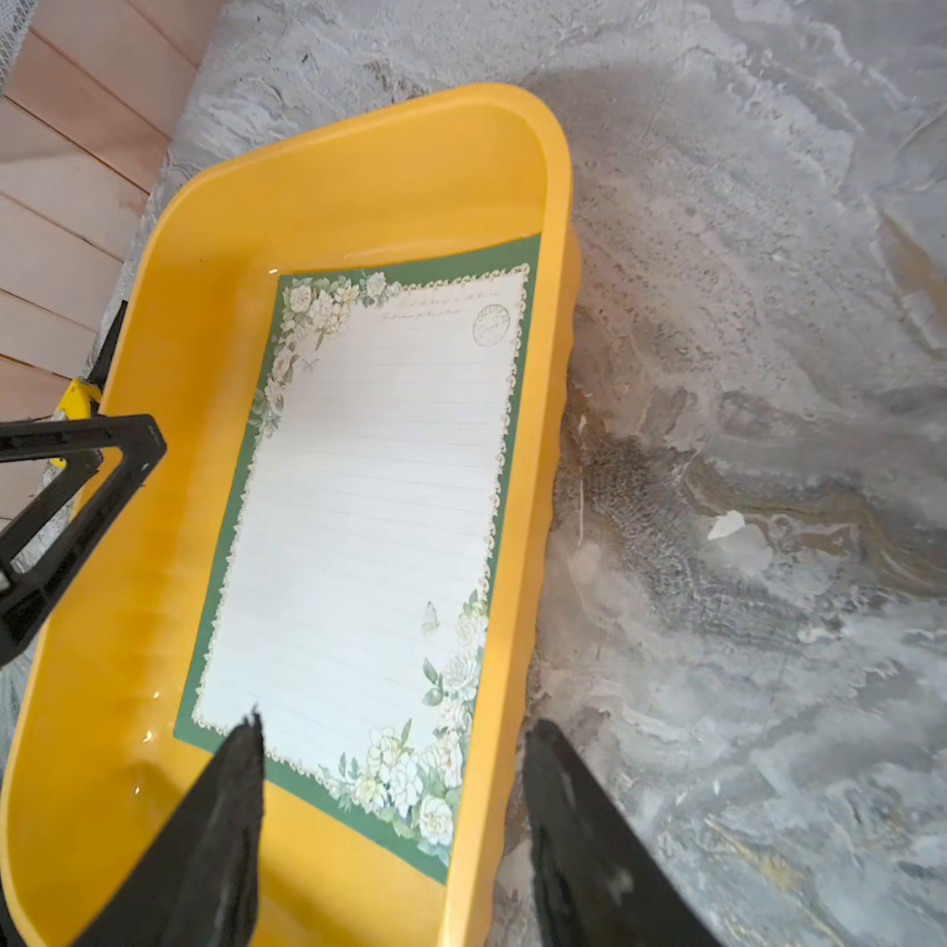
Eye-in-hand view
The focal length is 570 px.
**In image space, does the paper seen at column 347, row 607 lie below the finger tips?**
no

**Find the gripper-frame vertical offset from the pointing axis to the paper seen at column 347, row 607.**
0.101 m down

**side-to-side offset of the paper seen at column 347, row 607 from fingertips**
0.026 m left

